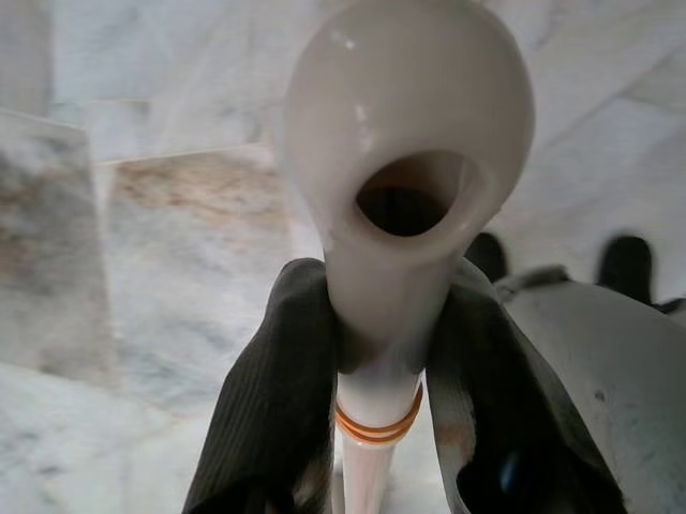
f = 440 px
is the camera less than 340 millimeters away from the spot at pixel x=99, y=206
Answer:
No
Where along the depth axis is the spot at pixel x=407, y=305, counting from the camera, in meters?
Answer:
Roughly 0.069 meters.
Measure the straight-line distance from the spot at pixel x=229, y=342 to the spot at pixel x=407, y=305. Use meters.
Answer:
It comes to 0.671 meters.
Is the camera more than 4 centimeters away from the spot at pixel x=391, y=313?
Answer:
Yes
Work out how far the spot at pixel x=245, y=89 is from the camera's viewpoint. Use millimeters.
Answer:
Approximately 655 millimeters.
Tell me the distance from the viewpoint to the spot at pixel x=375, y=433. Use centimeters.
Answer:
Roughly 11.2 centimeters from the viewpoint.
